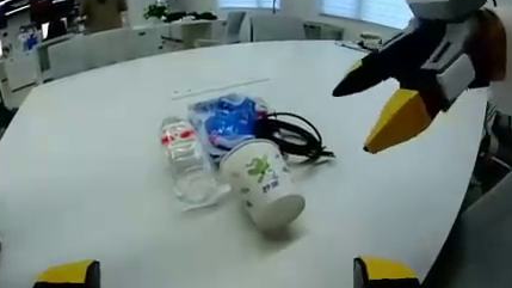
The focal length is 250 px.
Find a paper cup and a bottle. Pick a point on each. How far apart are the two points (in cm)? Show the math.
Paper cup: pixel (256, 171), depth ≈ 24.7 cm
Bottle: pixel (197, 189), depth ≈ 30.9 cm
Gap across the image ≈ 7.0 cm
Depth gap = 30.9 - 24.7 = 6.2 cm
Straight-line distance = sqrt(gap across the image^2 + depth gap^2) = sqrt(7.0^2 + 6.2^2) = 9.4 cm
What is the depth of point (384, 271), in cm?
7.7
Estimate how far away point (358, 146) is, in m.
0.39
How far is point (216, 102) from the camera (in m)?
0.48
